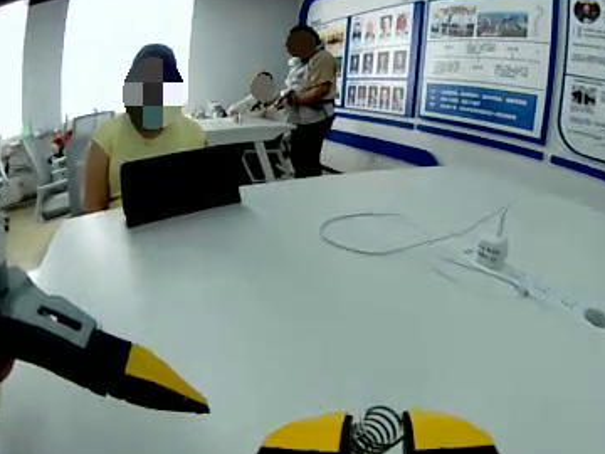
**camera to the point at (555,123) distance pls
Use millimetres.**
1677 mm

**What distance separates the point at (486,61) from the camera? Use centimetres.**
203.4 cm

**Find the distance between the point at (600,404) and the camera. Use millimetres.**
184 mm

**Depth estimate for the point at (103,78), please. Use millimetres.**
3523 mm

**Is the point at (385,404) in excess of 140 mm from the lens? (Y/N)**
Y

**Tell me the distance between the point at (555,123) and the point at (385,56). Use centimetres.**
178.7 cm

